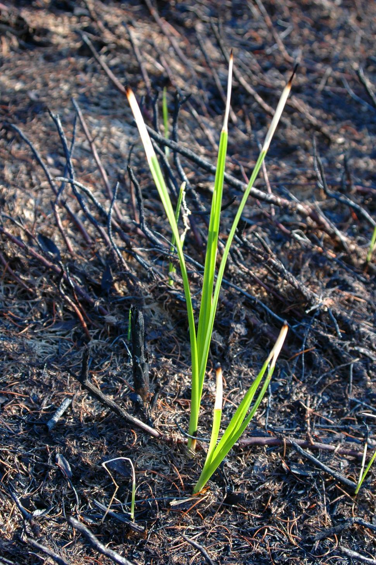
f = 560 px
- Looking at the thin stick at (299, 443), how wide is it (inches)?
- Probably around 0.2 inches.
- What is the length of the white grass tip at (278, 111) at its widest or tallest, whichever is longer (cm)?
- Best guess, 5.0 centimetres.
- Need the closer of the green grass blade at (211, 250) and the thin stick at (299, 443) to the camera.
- The green grass blade, by the look of it.
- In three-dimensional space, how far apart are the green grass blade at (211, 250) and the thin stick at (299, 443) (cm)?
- The distance is about 16.2 centimetres.
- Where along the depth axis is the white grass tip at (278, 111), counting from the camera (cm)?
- It's about 29.8 centimetres away.
